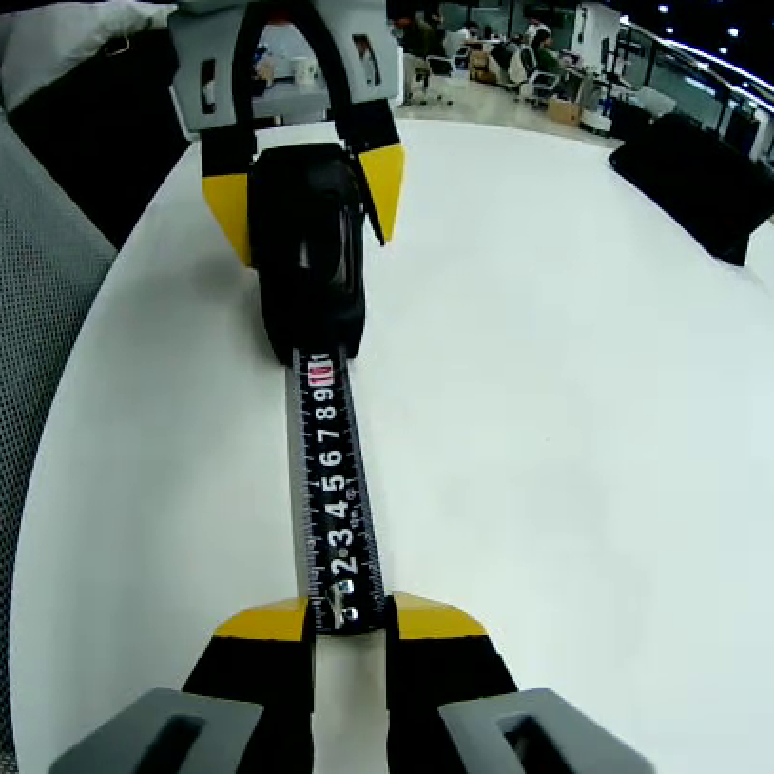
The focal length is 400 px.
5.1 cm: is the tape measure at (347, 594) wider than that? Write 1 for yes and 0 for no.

0

